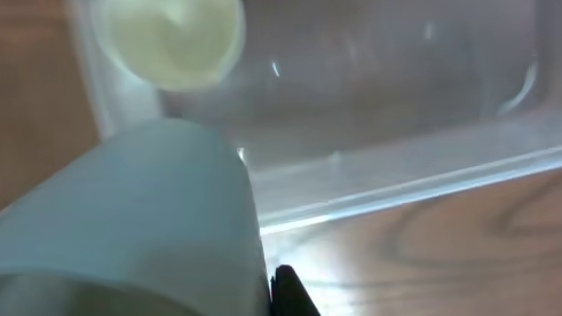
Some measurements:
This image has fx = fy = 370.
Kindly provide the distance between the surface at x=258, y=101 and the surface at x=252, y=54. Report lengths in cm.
about 3.5 cm
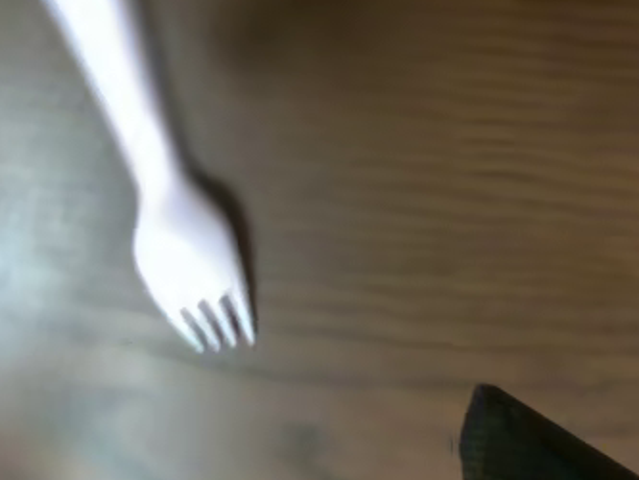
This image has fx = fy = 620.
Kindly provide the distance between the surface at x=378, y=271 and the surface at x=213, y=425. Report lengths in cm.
about 7.6 cm
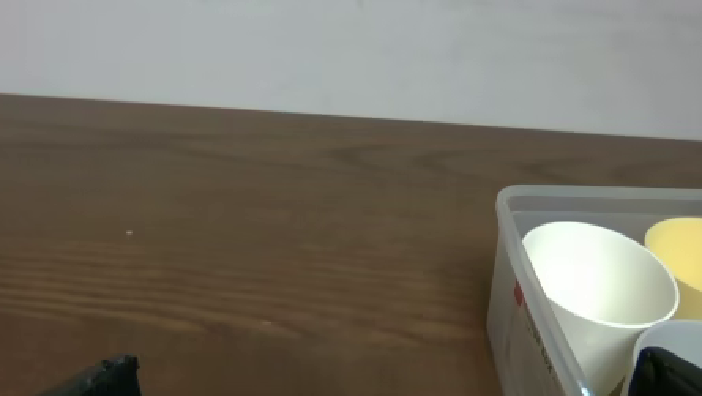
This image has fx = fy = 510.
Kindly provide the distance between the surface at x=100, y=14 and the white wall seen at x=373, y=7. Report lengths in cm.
about 29.9 cm
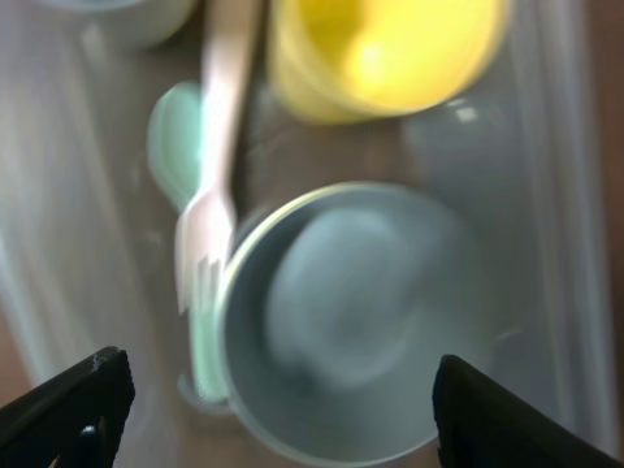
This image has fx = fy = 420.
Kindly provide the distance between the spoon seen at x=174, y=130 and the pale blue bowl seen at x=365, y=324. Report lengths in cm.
about 13.6 cm
